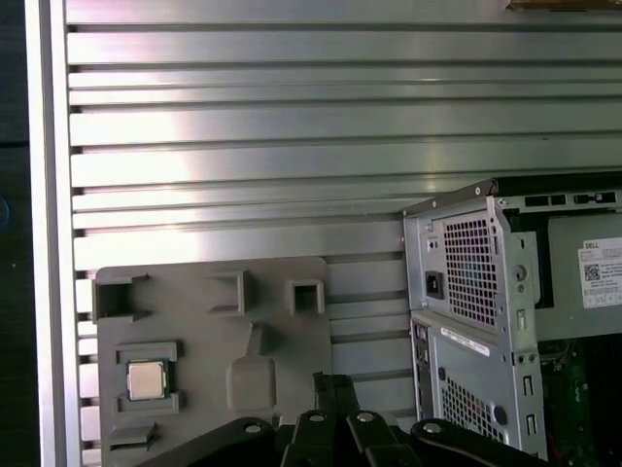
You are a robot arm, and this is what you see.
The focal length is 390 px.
Camera-to-chip at column 148, row 378 range in centimetres? Reply in plain English.

The picture puts the chip at column 148, row 378 at a depth of 35 cm.

Estimate the camera's range to pixel column 573, row 150. [centimetres] Reply in plain English.

In camera coordinates, pixel column 573, row 150 has a depth of 42 cm.

What depth does the camera see pixel column 351, row 258 at in centimetres? Reply in plain English.

The distance between the lens and pixel column 351, row 258 is 39 cm.

Q: distance between pixel column 573, row 150 and the chip at column 148, row 378 in centimetres? Reply in plain English.

In the real scene, pixel column 573, row 150 and the chip at column 148, row 378 are separated by 49 cm, point to point.

Tell me the distance between pixel column 60, row 195 and pixel column 424, row 247. [centimetres] Reply in plain English.

The straight-line distance between pixel column 60, row 195 and pixel column 424, row 247 is 35 cm.

So how far away from us is pixel column 60, row 195 in this picture in centimetres? Reply in plain English.

Judging by eye, pixel column 60, row 195 is 36 cm from the camera.

Depth of pixel column 424, row 247 from the viewer in centimetres? Reply in plain English.

The scene depth at pixel column 424, row 247 is 37 cm.

